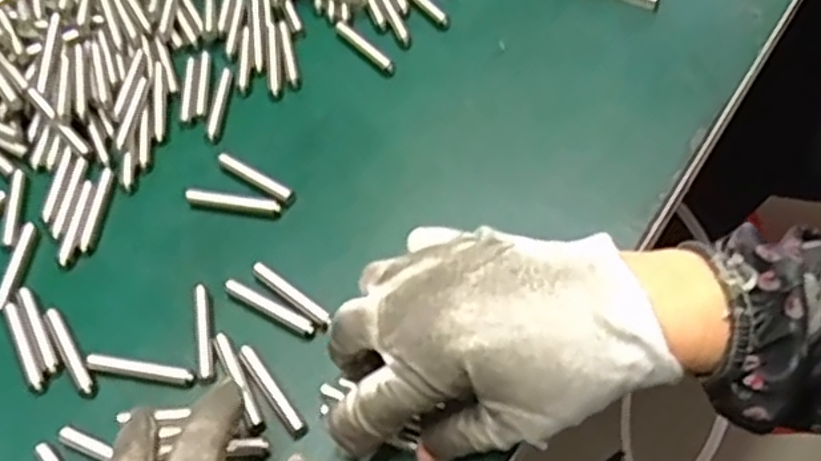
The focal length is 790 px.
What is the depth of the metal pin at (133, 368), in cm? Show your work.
Edges: (85, 362), (195, 379)
Real size ≈ 4.9 cm
Size in the image = √((195 - 85)² + (379 - 362)²) = 111 px
Distance = focal length × real size / size in the image = 790 × 4.9 / 111 = 34.9 cm
